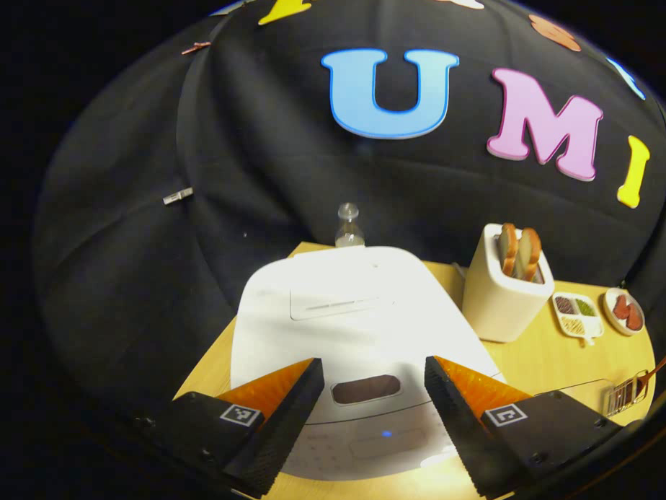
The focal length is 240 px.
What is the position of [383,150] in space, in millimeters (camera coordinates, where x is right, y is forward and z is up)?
(112, 500, 275)

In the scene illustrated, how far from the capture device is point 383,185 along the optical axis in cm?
54.9

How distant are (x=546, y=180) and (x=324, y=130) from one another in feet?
1.955

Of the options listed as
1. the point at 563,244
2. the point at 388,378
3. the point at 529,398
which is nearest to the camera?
the point at 529,398

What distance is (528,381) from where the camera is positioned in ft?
0.766

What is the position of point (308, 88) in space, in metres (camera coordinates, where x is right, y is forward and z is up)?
(-0.088, 0.458, 0.475)

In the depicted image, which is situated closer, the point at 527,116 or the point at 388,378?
the point at 388,378

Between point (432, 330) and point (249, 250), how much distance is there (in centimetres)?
72.5

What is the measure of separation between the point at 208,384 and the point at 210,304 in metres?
0.568

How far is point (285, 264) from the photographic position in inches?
12.36

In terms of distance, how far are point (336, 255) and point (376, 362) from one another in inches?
7.34

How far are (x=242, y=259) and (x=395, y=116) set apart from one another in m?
0.711

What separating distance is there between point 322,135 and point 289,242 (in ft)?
1.268

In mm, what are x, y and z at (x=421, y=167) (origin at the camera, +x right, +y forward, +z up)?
(205, 494, 229)

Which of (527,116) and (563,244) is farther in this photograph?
(563,244)

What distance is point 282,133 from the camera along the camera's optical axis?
0.532 meters

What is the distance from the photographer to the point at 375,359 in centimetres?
16.9

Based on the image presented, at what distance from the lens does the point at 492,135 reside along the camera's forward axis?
380 mm

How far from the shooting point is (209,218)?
721mm

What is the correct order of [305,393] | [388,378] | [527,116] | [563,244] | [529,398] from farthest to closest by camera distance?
[563,244], [527,116], [388,378], [305,393], [529,398]

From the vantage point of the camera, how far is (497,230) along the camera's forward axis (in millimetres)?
381

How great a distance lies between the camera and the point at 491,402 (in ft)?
0.207

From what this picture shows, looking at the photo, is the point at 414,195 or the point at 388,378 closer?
the point at 388,378
